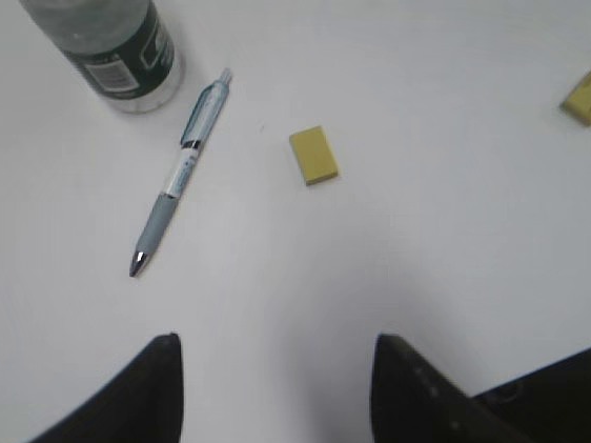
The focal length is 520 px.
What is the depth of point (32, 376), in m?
0.311
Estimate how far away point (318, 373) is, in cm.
29.9
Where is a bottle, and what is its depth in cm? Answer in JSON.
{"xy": [118, 42], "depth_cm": 26.6}
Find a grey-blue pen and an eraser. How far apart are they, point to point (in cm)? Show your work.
Grey-blue pen: pixel (214, 97), depth: about 33.2 cm
Eraser: pixel (317, 160), depth: about 31.3 cm
Offset in the image plane: about 7.7 cm
Depth offset = 33.2 - 31.3 = 1.9 cm
Total distance = sqrt(offset in the image plane^2 + depth offset^2) = sqrt(7.7^2 + 1.9^2) = 7.9 cm
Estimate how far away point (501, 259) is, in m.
0.303
